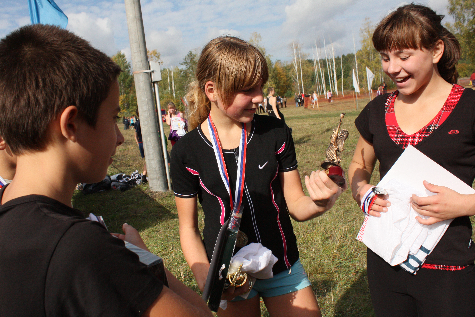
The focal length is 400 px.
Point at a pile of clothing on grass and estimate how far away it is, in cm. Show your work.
Location: (114, 183)
Endpoints: (77, 188), (146, 177)
Span in the image = √((146 - 77)² + (188 - 177)²) = 70 px
Physical span ≈ 74.3 cm
Depth = focal length · physical span / span in the image = 400 · 74.3 / 70 = 424.6 cm
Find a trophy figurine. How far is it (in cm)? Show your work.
Location: (333, 155)
Endpoints: (334, 181), (341, 113)
Span in the image = √((341 - 334)² + (181 - 113)²) = 68 px
Physical span ≈ 15.6 cm
Depth = focal length · physical span / span in the image = 400 · 15.6 / 68 = 91.8 cm
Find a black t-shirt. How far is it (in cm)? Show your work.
Location: (257, 186)
Endpoints: (193, 130), (298, 255)
Span in the image = √((298 - 193)² + (255 - 130)²) = 163 px
Physical span ≈ 45.2 cm
Depth = focal length · physical span / span in the image = 400 · 45.2 / 163 = 110.9 cm
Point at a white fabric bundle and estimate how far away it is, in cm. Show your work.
Location: (401, 230)
Endpoints: (384, 185), (415, 272)
Span in the image = √((415 - 384)² + (272 - 185)²) = 92 px
Physical span ≈ 23.4 cm
Depth = focal length · physical span / span in the image = 400 · 23.4 / 92 = 101.7 cm
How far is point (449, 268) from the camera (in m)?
0.983
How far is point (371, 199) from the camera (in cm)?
105.1
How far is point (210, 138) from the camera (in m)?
1.114
